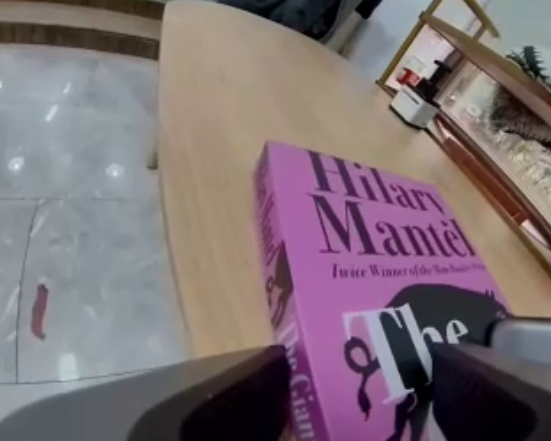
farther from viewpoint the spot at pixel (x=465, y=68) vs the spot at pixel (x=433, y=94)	The spot at pixel (x=465, y=68)
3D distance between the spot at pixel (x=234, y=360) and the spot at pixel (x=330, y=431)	0.037 m
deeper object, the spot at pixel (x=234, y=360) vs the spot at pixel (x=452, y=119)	The spot at pixel (x=452, y=119)
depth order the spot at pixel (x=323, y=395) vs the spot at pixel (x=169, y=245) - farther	The spot at pixel (x=169, y=245)
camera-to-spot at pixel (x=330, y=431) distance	0.071 m
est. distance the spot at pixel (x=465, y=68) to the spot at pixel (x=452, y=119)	0.273 m
